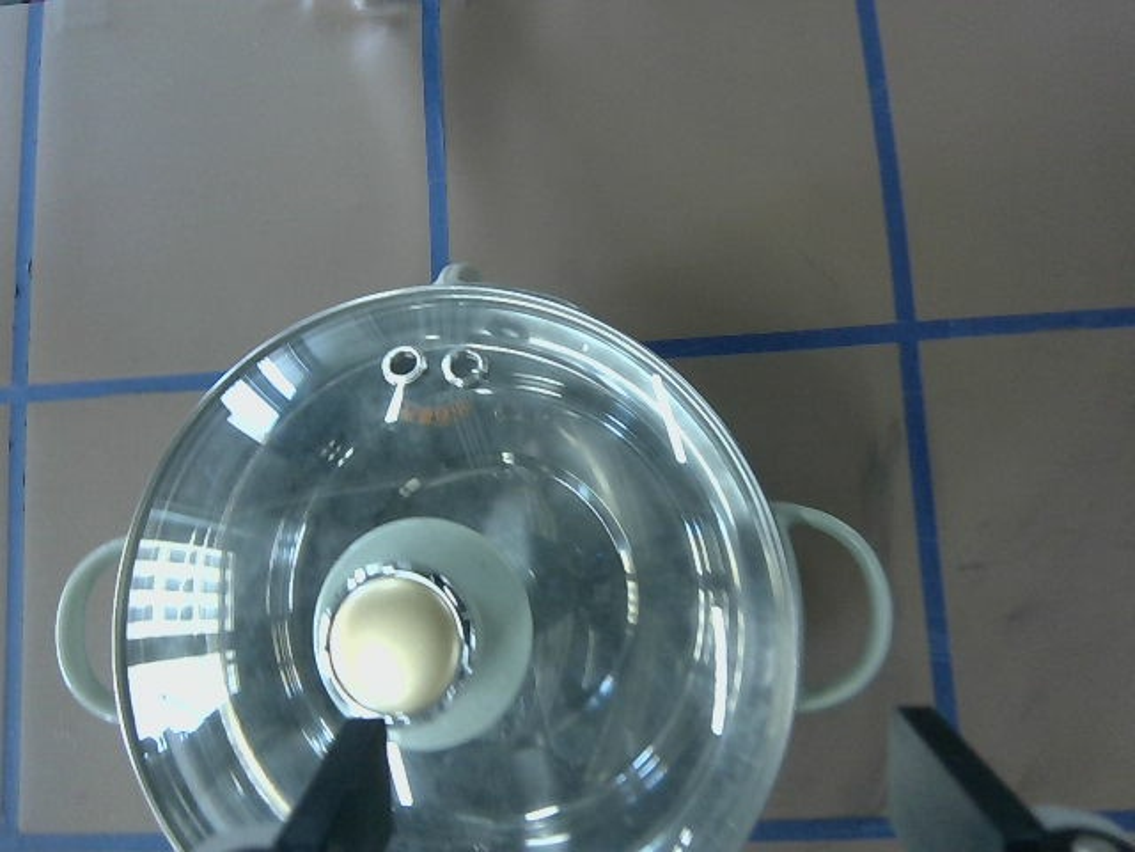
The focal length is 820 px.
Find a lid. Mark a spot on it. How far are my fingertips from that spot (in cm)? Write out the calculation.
Where the fingertips would meet: pixel (633, 728), depth ≈ 16.0 cm
Lid: pixel (600, 664), depth ≈ 36.0 cm
Forward = object depth - fingertip depth = 36.0 - 16.0 = 20.0 cm
Right of the fingertips ≈ -0.1 cm
Down from the fingertips ≈ 4.7 cm
Total distance = √(forward² + right² + down²) = √(20.0² + (-0.1)² + 4.7²) = 20.5 cm
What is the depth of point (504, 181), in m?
0.45
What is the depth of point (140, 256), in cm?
46.5
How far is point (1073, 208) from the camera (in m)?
0.42
